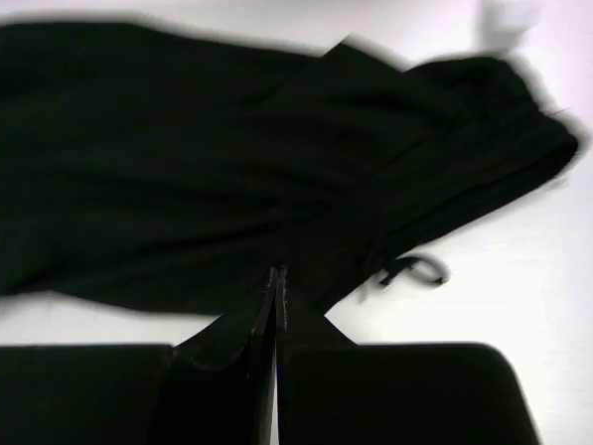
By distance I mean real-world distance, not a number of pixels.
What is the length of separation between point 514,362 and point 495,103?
0.185 metres

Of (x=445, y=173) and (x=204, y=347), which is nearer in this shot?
(x=204, y=347)

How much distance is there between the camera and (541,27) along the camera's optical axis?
28.3 cm

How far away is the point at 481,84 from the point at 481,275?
0.136m

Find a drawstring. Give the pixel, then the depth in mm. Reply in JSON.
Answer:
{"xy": [416, 271], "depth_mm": 297}

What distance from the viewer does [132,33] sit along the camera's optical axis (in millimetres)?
335

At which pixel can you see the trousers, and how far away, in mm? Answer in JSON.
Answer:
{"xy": [173, 162], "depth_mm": 321}

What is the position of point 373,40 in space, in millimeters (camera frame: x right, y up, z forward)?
(60, 141, 303)

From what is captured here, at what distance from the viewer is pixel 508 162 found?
0.862 ft

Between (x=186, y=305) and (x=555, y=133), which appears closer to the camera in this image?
(x=555, y=133)

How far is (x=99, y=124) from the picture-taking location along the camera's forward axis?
1.093 feet

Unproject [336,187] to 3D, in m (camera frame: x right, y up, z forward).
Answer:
(0.029, 0.026, 0.288)

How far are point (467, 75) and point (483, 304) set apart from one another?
6.47 inches

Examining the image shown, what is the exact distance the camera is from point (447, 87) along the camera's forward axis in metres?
0.276

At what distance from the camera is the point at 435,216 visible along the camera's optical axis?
27.8cm

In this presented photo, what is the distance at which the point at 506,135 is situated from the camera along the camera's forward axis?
263 millimetres

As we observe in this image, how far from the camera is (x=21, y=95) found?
349mm

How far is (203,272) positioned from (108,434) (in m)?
0.288

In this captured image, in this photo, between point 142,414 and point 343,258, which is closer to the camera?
point 142,414
